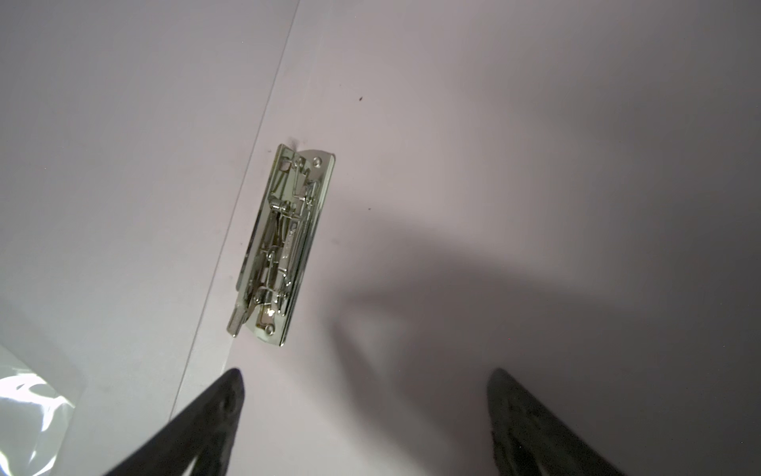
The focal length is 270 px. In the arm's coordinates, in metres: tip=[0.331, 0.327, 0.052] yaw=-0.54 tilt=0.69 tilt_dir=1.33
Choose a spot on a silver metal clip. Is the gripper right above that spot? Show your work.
Silver metal clip: pixel (270, 276)
Going straight down, the gripper lands at: (382, 355)
Offset right in the image: about -0.063 m
Offset up in the image: about 0.037 m
Image right, in the arm's axes = (cos(yaw), sin(yaw)) = (cos(-0.54), sin(-0.54)) = (0.858, -0.514)
Image up, in the arm's axes = (-sin(yaw), cos(yaw)) = (0.514, 0.858)
Move = offset right * image right + offset up * image up = -0.063 * (0.858, -0.514) + 0.037 * (0.514, 0.858) = (-0.035, 0.064) m
Target = tip + move = (0.331, 0.327) + (-0.035, 0.064) = (0.296, 0.391) m
Distance to move = sqrt((-0.035)^2 + 0.064^2) = 0.073 m
Lined up (within 0.02 m)? 0.073 >= 0.02, so no
